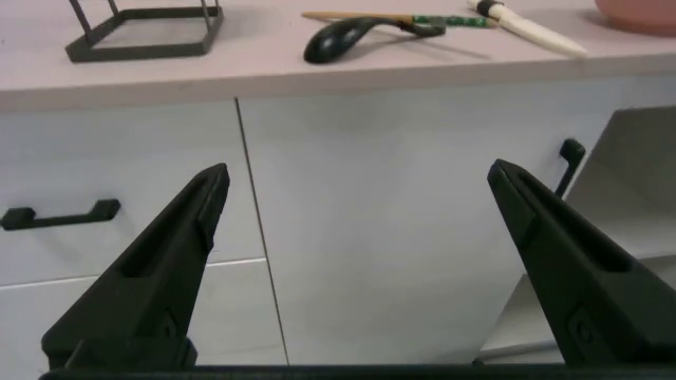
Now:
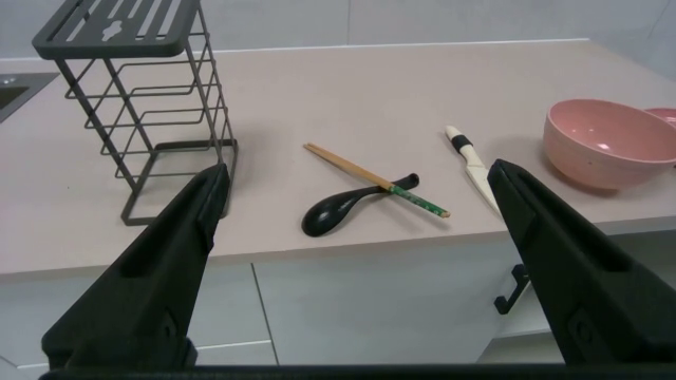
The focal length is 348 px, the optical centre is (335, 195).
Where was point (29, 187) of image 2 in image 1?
out of view
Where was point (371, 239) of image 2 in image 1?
[392, 64]
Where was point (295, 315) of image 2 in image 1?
[293, 208]
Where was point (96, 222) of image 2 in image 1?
[35, 63]
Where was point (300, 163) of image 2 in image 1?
[298, 25]
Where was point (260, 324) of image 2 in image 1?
[250, 224]
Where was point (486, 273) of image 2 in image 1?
[529, 149]
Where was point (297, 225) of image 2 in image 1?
[298, 55]
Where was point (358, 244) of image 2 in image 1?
[376, 67]
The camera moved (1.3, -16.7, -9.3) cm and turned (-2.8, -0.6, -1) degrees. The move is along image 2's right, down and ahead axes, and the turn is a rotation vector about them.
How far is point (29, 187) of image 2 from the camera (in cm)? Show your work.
Match in image 1: out of view, so can't triangulate
Estimated depth ≈ 44.2 cm
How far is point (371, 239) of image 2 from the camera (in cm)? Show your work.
Match in image 1: (392, 64)
Lens distortion: small
Without the rotation = (392, 64) rotated by (2.8, 0.6, 1) degrees = (399, 45)
Parallax in y = 45 − 239 = -194 px
Pixels from centre = 45 − 195 = -150 px
Depth = (focal length × move down − pixels from centre × move ahead) ÷ parallax = (348 × (-16.7) − (-150) × (-9.3)) ÷ (-194) = (-5811.6 − 1395) ÷ (-194) = -7206.6 ÷ (-194) = 37.1 cm
